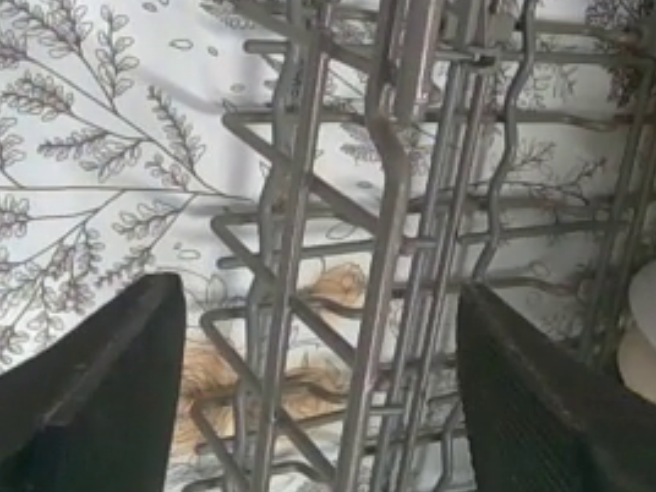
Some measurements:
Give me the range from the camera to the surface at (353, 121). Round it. around 27cm
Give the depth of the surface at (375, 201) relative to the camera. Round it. around 29cm
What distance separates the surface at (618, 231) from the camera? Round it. around 34cm
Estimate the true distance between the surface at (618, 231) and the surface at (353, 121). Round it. around 13cm
